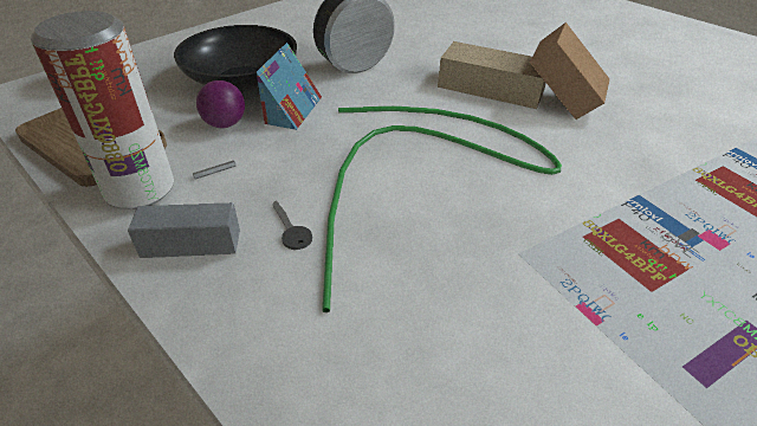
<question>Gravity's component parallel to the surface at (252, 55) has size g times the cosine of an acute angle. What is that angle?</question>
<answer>58 deg</answer>
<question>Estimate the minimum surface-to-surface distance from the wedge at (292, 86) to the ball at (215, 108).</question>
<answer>16 mm</answer>
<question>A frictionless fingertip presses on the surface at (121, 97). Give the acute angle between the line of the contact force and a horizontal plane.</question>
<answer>0 deg</answer>
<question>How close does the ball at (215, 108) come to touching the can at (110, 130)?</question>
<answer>60 mm</answer>
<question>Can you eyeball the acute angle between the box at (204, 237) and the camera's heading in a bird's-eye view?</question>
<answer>85 deg</answer>
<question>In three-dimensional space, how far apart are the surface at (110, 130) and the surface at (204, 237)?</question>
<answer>94 mm</answer>
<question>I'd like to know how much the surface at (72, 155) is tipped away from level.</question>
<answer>0 deg</answer>
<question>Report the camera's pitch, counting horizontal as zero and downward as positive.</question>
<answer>42 deg</answer>
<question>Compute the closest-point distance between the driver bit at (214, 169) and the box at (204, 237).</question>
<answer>62 mm</answer>
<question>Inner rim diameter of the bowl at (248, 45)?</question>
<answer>117 mm</answer>
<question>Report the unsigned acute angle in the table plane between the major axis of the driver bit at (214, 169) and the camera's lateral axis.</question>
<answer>32 deg</answer>
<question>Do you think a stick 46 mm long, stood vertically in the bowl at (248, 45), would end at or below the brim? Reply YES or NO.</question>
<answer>NO</answer>
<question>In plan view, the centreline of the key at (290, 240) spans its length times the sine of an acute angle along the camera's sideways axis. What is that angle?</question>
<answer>21 deg</answer>
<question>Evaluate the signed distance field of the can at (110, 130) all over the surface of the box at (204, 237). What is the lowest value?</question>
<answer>28 mm</answer>
